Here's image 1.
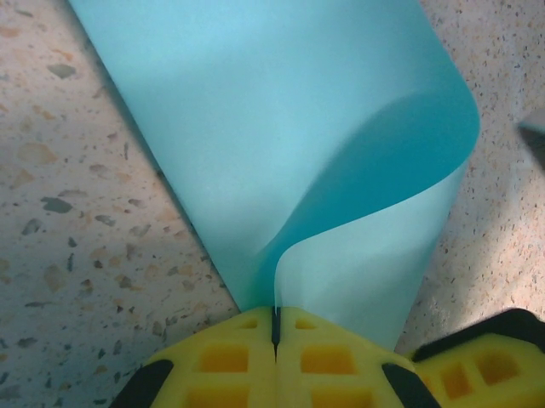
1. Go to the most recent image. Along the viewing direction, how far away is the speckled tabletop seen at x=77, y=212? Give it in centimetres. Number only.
6.8
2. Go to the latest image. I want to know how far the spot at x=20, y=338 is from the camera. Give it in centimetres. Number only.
6.5
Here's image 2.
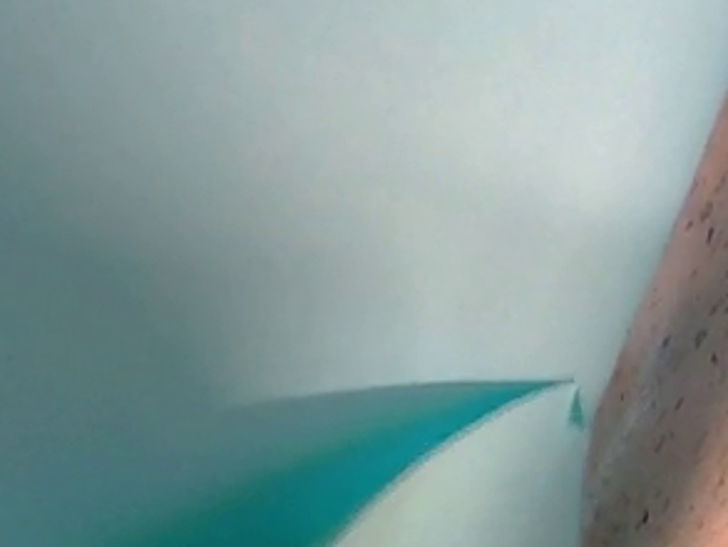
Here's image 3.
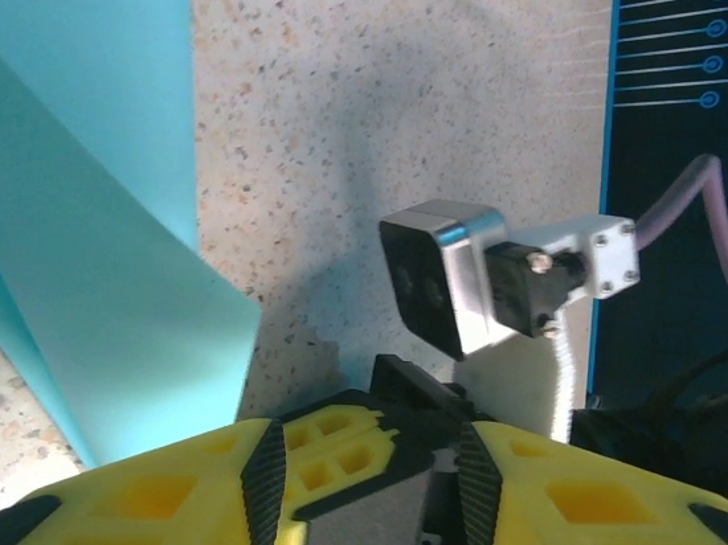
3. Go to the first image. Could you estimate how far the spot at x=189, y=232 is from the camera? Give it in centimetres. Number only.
8.0
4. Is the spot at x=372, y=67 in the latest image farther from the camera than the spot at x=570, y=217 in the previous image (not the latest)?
Yes.
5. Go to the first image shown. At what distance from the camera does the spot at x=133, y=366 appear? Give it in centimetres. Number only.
7.6
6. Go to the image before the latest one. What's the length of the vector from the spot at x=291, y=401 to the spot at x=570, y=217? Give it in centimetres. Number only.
4.3
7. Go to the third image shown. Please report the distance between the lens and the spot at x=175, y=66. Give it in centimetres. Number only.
13.2
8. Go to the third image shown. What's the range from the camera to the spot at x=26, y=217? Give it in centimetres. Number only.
10.8
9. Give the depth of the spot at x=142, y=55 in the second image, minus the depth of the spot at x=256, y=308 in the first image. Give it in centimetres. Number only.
-3.1
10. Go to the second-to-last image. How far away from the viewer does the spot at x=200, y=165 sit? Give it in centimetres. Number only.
6.4
